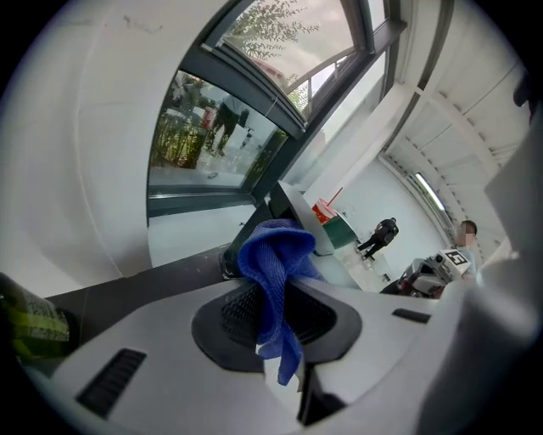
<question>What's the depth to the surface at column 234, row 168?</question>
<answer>861 mm</answer>
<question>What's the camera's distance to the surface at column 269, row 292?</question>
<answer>89 mm</answer>
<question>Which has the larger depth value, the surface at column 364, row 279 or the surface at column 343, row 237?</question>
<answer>the surface at column 364, row 279</answer>
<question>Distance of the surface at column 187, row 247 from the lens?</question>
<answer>492 mm</answer>
